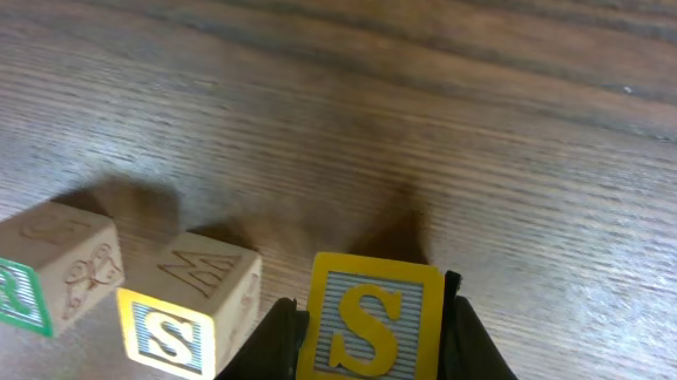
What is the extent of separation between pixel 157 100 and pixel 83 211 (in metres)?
0.059

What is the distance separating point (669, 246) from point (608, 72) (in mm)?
50

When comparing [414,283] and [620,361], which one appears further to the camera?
[620,361]

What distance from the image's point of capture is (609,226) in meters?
0.097

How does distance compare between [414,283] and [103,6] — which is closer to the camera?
[414,283]

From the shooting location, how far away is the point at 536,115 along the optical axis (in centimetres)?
9.0

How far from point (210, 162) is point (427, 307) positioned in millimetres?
79

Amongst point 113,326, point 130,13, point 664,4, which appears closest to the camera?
point 664,4

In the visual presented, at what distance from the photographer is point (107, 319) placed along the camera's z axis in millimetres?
169

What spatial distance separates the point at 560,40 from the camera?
0.270 ft

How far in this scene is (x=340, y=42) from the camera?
0.311ft

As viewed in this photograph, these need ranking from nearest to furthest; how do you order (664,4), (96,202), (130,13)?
(664,4), (130,13), (96,202)

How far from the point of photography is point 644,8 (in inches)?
3.00

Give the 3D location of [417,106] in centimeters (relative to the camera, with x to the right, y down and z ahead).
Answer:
(2.0, -2.1, 9.6)

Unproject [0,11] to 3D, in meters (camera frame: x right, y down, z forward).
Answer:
(-0.102, -0.054, 0.116)

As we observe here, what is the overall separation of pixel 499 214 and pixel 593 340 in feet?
0.168

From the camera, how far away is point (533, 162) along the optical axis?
3.73 inches

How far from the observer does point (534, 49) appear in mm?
84

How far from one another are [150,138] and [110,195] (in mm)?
31

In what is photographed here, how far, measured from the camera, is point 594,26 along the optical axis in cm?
8.0

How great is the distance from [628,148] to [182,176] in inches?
4.95

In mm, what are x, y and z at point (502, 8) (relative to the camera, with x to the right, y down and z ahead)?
(37, -41, 83)

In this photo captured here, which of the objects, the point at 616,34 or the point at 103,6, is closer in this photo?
the point at 616,34
